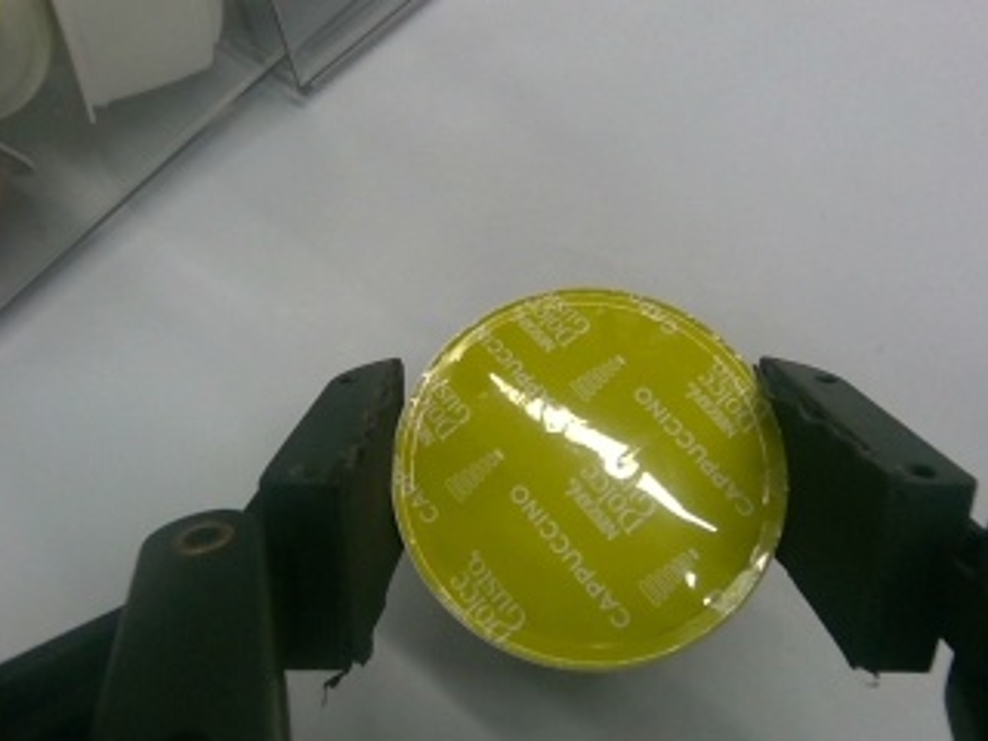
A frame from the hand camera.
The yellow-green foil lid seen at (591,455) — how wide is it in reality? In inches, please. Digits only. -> 2.0
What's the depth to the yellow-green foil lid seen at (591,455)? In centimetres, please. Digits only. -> 8.8
